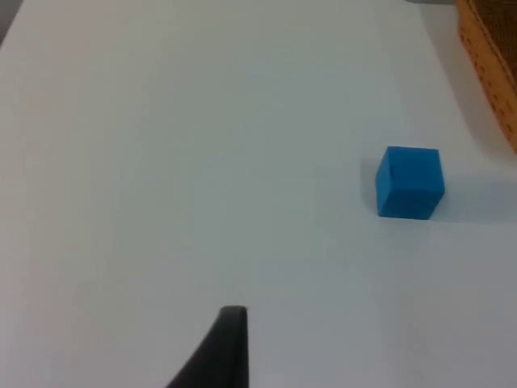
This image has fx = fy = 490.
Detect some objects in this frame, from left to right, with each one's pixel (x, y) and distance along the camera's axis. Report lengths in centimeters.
blue cube: [409, 182], 45.1 cm
brown wicker basket: [488, 28], 63.5 cm

